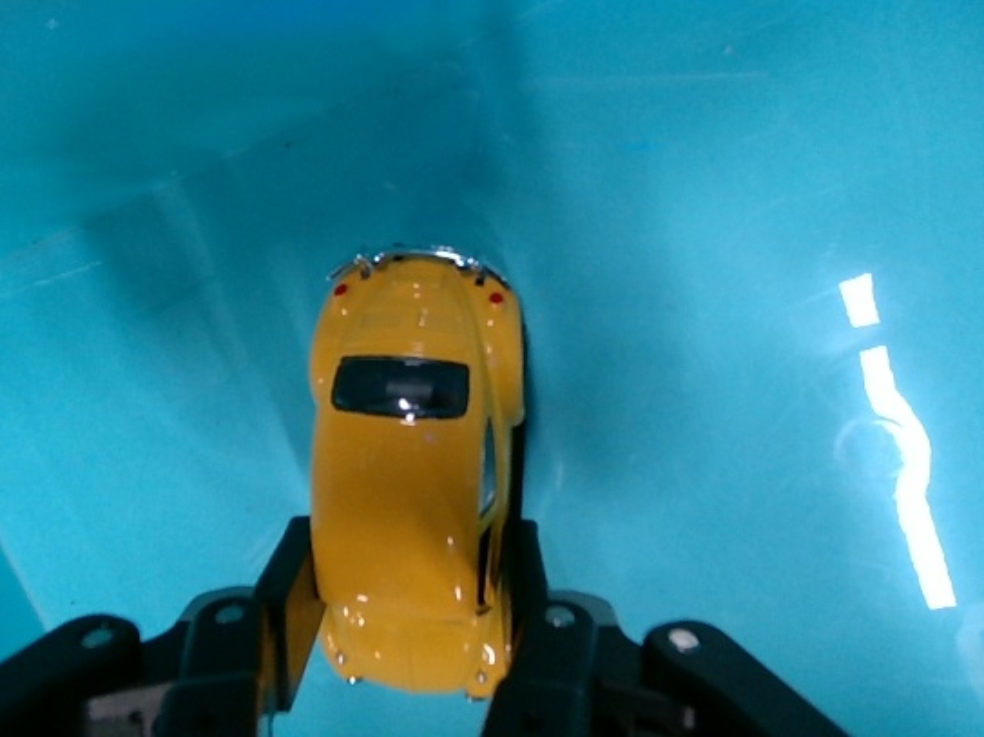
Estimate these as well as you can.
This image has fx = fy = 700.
### How wide is the car, so I know how far to open the claw? No need to be exact.
About 4 centimetres.

### Let me know the length of the car. No need to be exact.
About 9 centimetres.

### Depth to the car, please. No need to be exact.
About 14 centimetres.

